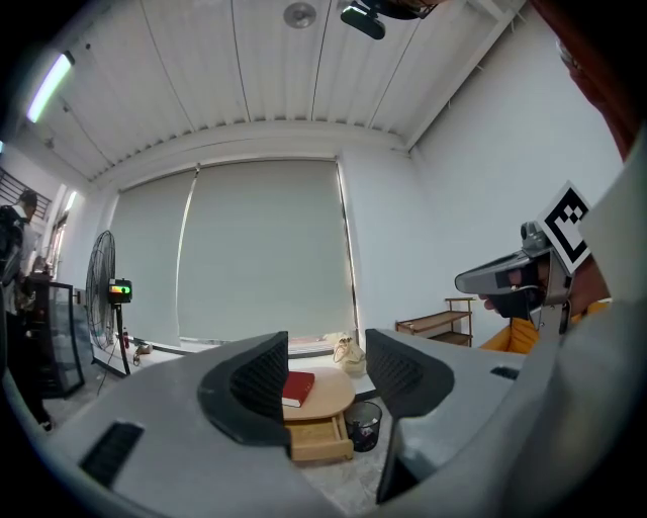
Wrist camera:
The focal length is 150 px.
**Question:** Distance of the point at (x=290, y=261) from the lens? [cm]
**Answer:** 140.8 cm

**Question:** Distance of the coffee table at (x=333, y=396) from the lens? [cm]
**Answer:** 67.3 cm

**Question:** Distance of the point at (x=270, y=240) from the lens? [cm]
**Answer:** 141.1 cm

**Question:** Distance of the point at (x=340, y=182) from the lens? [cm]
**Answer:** 167.4 cm

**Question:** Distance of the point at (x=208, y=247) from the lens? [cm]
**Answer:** 128.5 cm

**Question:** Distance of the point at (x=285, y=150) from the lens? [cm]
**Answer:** 152.2 cm

